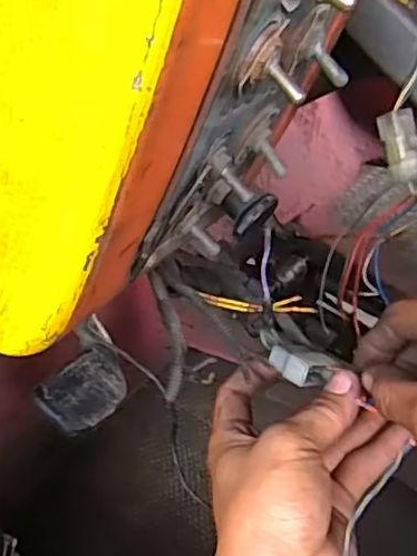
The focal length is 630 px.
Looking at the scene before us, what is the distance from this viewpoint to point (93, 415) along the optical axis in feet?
1.781

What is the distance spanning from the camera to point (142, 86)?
0.187 meters

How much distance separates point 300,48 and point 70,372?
368 millimetres

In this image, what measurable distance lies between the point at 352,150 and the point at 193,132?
1.326 meters

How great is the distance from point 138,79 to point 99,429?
62.2 cm

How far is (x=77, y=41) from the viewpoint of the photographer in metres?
0.188

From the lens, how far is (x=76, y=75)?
19.5 cm

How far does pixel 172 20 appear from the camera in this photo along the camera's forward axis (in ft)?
0.573

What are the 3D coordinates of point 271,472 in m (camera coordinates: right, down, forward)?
(0.029, 0.096, 0.316)

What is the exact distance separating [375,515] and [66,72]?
0.728 meters

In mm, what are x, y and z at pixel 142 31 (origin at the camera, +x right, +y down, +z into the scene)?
(-19, -68, 176)

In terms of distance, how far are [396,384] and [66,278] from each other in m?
0.174

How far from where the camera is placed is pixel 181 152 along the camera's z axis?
24.2cm

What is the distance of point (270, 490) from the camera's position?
1.021 feet

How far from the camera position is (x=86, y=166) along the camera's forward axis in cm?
21.0

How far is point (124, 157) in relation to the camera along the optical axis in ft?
0.667

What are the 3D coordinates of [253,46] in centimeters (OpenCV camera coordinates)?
(1.4, -8.1, 23.2)

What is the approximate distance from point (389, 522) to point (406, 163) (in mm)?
582
